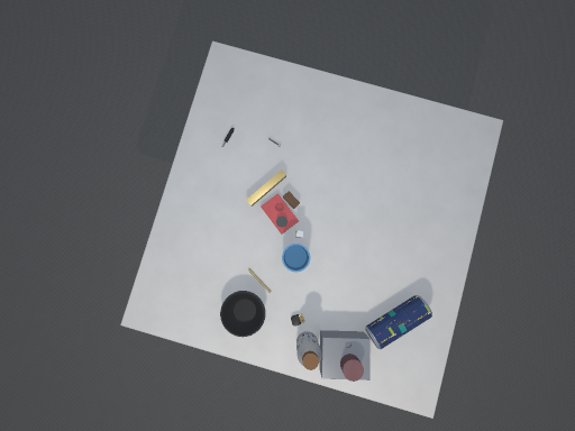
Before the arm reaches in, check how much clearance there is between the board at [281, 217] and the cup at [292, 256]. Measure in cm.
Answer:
3.0 cm.
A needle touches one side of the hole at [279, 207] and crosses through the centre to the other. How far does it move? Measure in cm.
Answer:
2.0 cm.
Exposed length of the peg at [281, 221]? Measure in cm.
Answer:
0.9 cm.
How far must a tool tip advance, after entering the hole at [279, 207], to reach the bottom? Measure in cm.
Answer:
0.7 cm.
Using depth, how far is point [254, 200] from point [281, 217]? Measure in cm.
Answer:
7.0 cm.
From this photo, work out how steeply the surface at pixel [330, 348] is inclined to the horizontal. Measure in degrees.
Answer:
0 deg.
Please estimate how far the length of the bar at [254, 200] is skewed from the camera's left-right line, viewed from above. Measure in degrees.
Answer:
41 deg.
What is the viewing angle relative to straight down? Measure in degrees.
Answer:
5 deg.
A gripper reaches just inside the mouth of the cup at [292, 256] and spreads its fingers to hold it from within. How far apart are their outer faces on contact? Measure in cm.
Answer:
5.1 cm.
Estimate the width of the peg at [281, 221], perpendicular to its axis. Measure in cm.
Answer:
2.5 cm.
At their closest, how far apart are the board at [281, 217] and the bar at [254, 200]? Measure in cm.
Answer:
1.4 cm.
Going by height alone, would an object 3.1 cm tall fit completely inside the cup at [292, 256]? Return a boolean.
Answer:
True
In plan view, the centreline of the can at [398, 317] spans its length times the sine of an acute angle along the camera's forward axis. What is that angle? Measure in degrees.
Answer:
31 deg.
